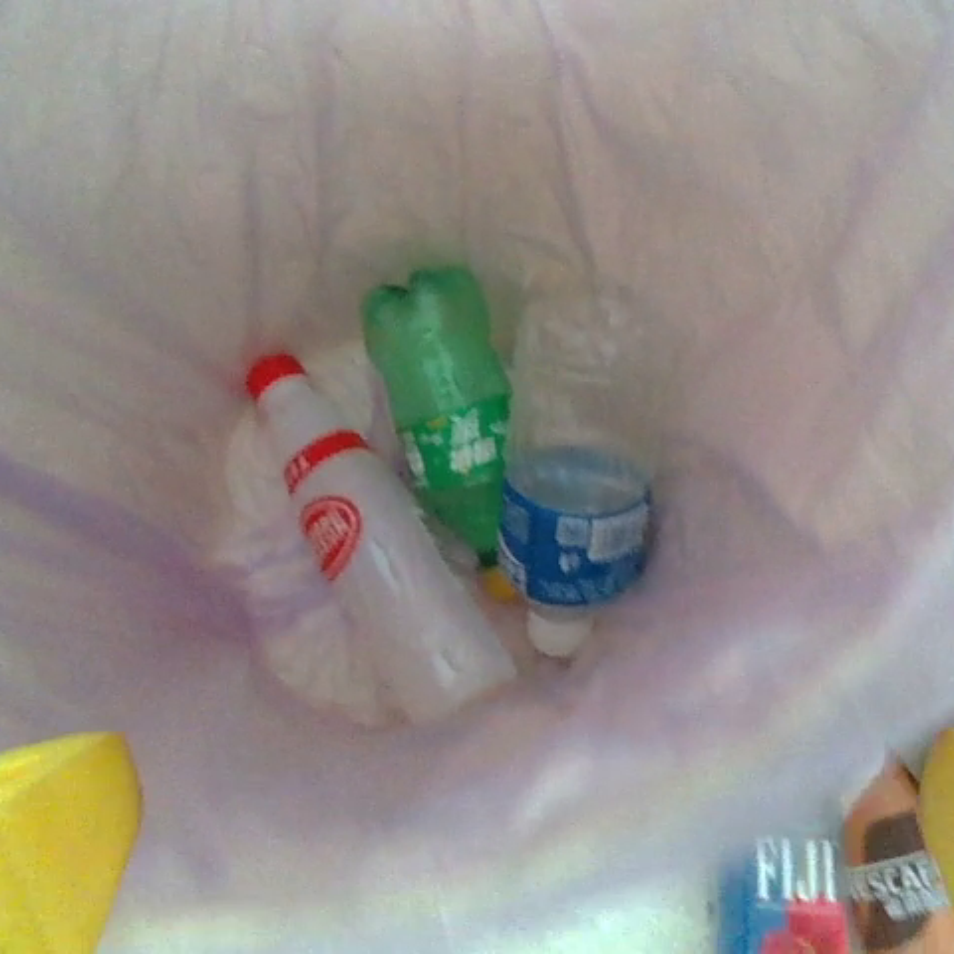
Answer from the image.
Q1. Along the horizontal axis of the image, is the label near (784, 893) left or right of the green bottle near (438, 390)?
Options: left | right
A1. right

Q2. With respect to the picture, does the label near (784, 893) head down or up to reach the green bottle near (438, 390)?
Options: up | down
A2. up

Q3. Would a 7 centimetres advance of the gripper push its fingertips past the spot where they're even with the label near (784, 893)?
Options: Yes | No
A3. No

